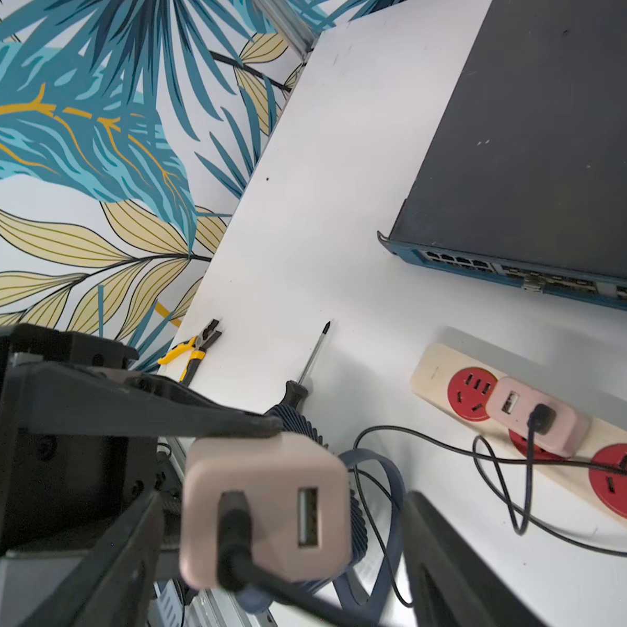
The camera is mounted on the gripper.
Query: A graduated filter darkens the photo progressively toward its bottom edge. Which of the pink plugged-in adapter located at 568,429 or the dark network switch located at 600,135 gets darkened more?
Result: the pink plugged-in adapter
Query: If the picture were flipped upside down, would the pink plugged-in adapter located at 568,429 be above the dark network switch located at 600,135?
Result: yes
